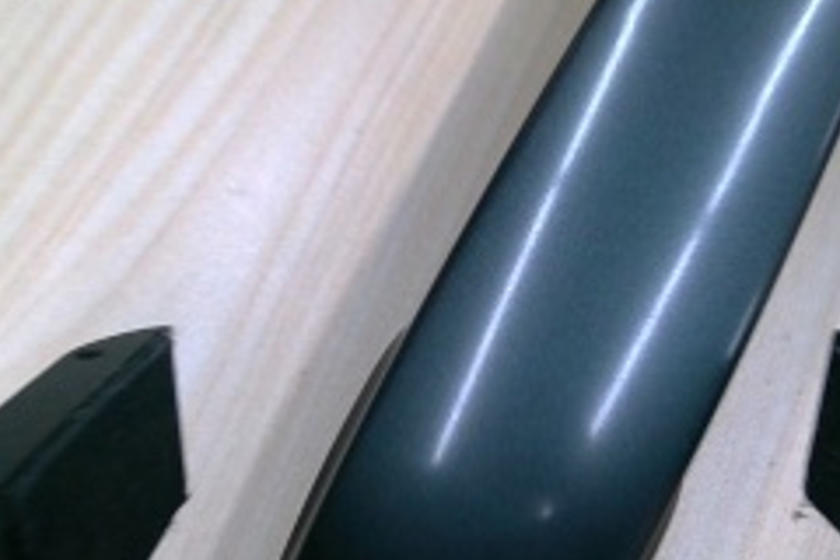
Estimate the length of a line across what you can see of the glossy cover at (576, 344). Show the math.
Real span: about 3.9 cm
Endpoints: (443, 278), (709, 411)
Span in pixels = sqrt((709 - 443)^2 + (411 - 278)^2) = 297 px
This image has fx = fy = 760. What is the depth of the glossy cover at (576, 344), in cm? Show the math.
Depth = focal length * real span / span in pixels = 760 * 3.9 / 297 = 10.0 cm
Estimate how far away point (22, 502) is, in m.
0.066
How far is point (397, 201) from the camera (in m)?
0.178
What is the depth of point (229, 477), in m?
0.158
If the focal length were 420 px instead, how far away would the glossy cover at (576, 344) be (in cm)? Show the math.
Depth = focal length * real span / span in pixels = 420 * 3.9 / 297 = 5.5 cm
